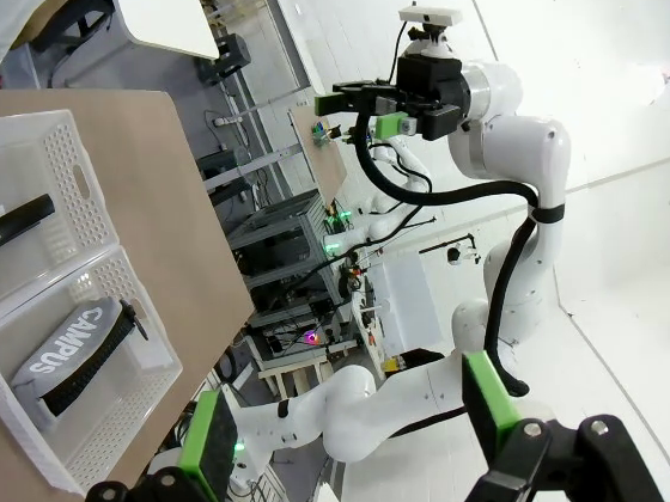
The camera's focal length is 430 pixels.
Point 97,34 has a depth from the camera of 1845mm.
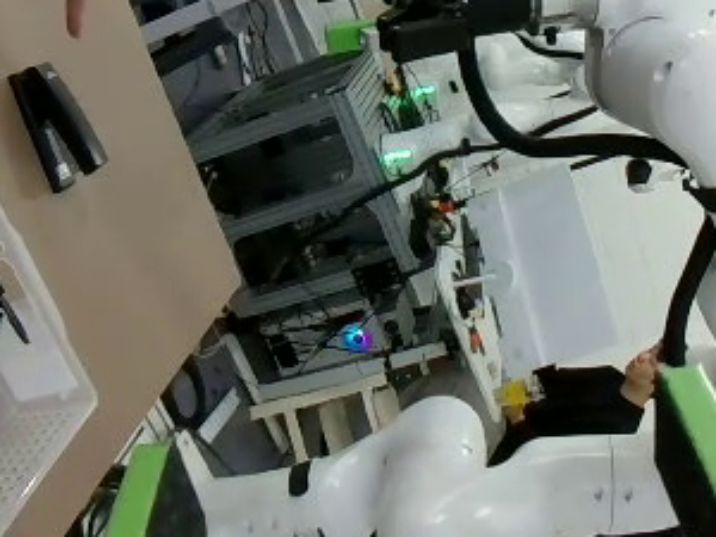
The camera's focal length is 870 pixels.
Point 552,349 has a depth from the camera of 2842mm.
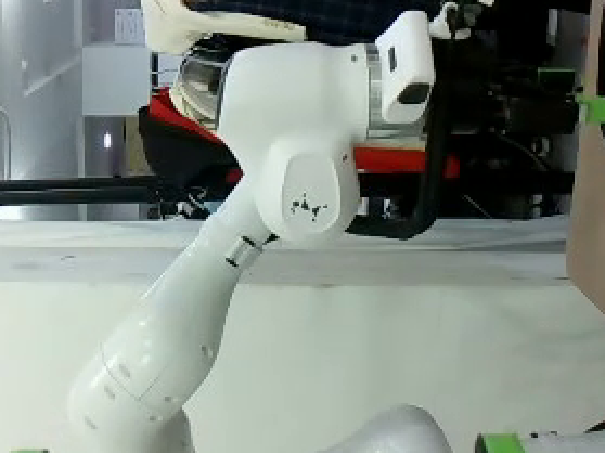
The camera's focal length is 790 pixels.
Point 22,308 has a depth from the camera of 1773mm.
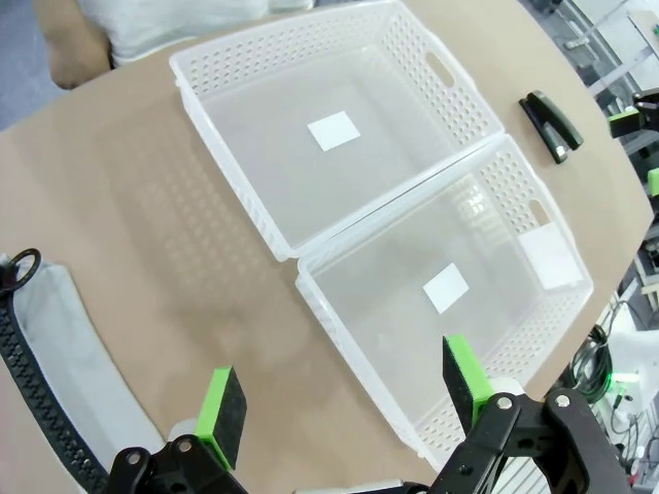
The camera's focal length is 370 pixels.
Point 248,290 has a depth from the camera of 331mm.
